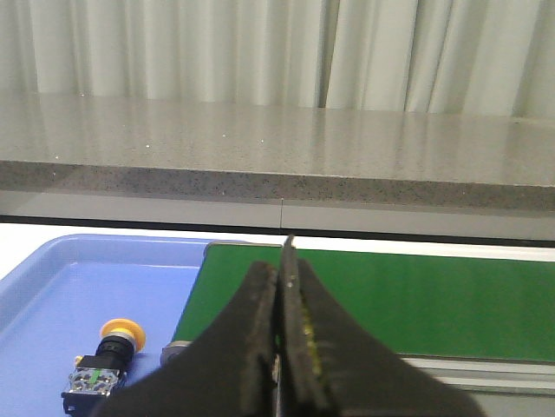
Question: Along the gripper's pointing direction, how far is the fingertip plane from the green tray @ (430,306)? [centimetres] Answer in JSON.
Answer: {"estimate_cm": 20.2}

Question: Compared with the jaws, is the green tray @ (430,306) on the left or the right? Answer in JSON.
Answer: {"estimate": "right"}

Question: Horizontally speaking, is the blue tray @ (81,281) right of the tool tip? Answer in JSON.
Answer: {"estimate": false}

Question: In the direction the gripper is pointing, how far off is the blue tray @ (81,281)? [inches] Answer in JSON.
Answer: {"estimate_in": 12.8}

